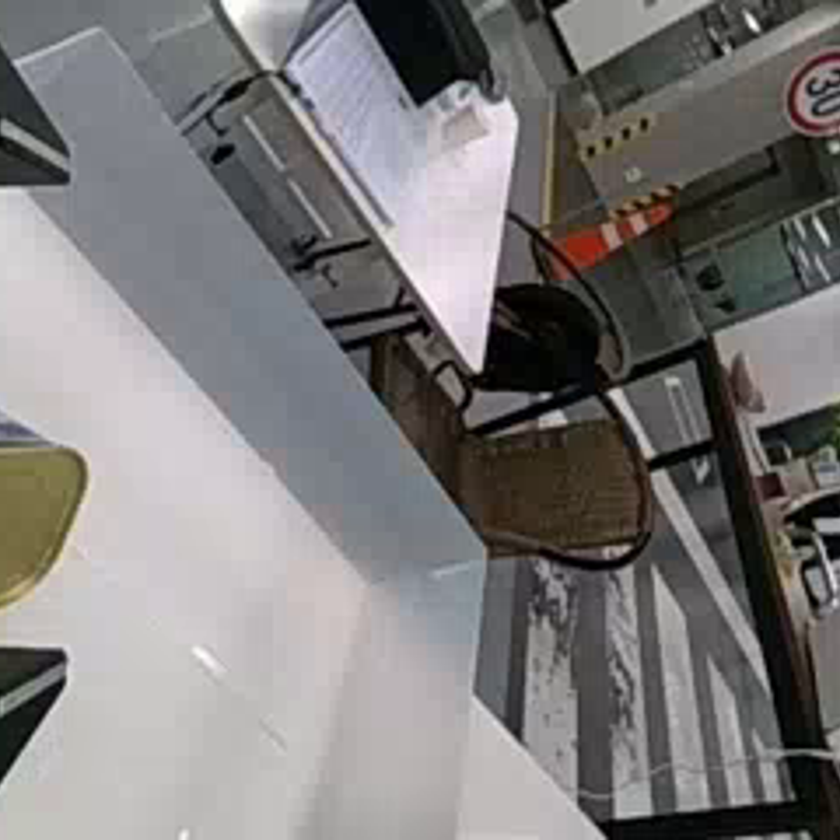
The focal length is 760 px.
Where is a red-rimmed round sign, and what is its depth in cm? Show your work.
Position in the image: (831, 92)
Opposite edges: (827, 47), (827, 134)
Apparent size = 134 - 47 = 87 px
Actual size ≈ 44.2 cm
Distance from the camera = focal length * actual size / apparent size = 760 * 44.2 / 87 = 386.1 cm
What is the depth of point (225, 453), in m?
0.408
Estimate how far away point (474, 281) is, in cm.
122.9
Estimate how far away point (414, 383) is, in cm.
156.2
